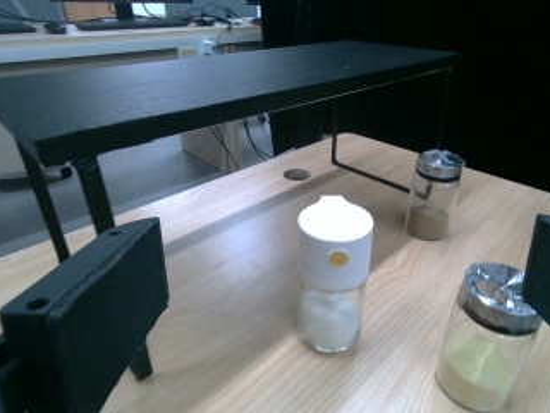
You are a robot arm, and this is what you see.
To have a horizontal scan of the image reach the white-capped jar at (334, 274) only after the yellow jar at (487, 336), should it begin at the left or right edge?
right
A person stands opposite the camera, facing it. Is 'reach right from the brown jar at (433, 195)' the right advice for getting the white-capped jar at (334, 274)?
yes
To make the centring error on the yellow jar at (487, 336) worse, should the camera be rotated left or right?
left
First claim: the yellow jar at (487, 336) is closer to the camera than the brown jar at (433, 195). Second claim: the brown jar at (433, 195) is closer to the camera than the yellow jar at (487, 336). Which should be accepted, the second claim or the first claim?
the first claim
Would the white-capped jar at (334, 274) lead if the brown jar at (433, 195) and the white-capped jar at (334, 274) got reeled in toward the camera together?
yes
